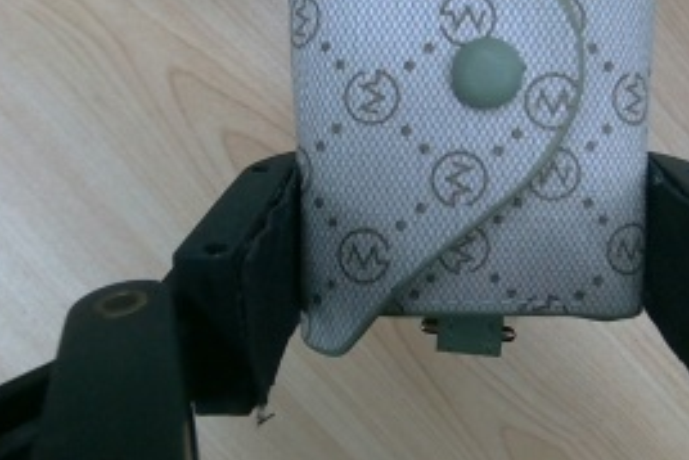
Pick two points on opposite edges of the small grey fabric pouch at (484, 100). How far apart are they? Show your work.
Real size ≈ 5.3 cm
Endpoints: (296, 100), (646, 100)
Size in pixels = 646 - 296 = 350 px
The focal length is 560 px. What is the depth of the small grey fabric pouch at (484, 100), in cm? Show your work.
Depth = focal length * real size / size in pixels = 560 * 5.3 / 350 = 8.5 cm
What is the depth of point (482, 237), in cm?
8.6
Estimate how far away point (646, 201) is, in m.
0.090
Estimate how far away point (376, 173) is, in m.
0.084
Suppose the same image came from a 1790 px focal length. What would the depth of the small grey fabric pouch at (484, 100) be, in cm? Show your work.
Depth = focal length * real size / size in pixels = 1790 * 5.3 / 350 = 27.1 cm
